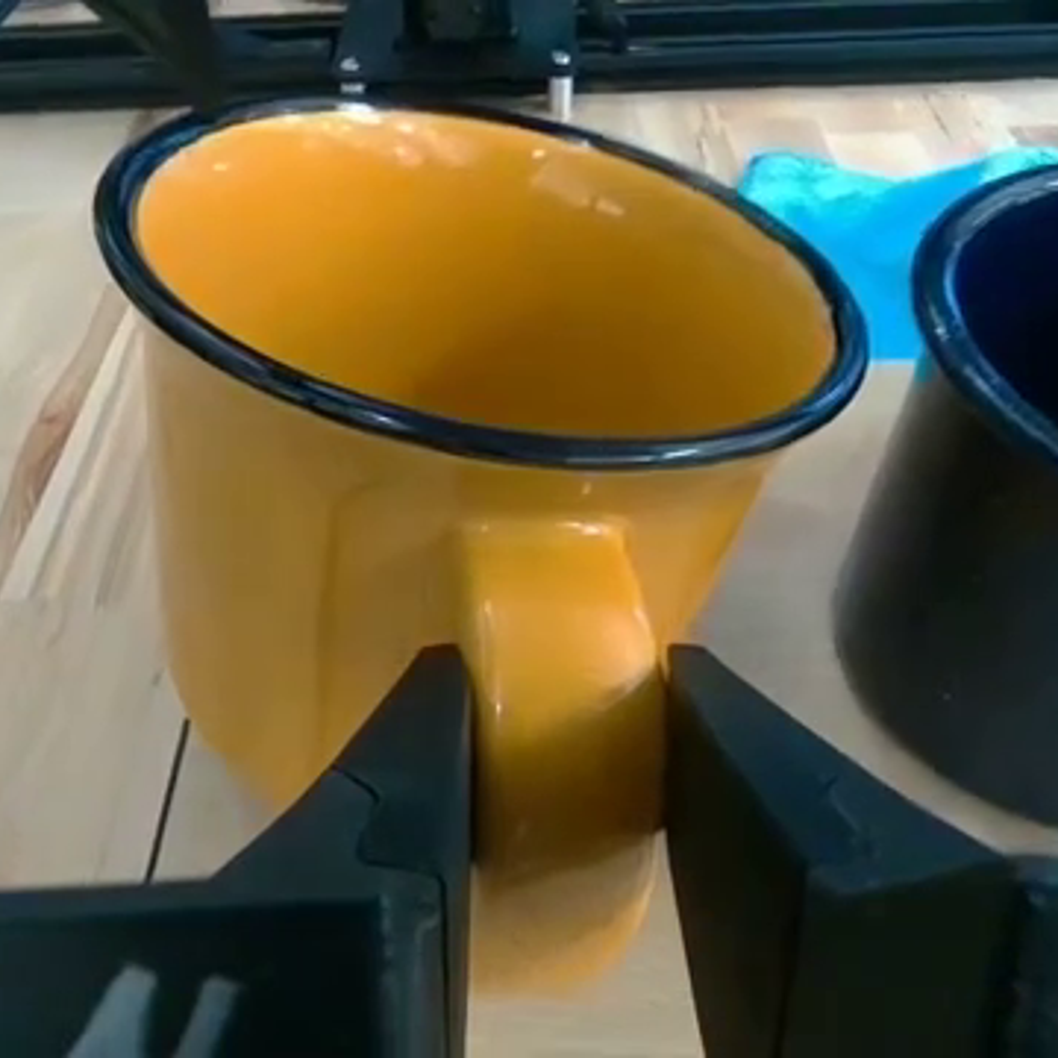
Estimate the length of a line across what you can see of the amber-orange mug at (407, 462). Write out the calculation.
Real size ~ 12.0 cm
Endpoints: (268, 804), (547, 121)
Size in pixels = sqrt((547 - 268)**2 + (804 - 121)**2) = 738 px
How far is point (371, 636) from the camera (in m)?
0.113
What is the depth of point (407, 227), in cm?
16.4
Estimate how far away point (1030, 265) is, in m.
0.178
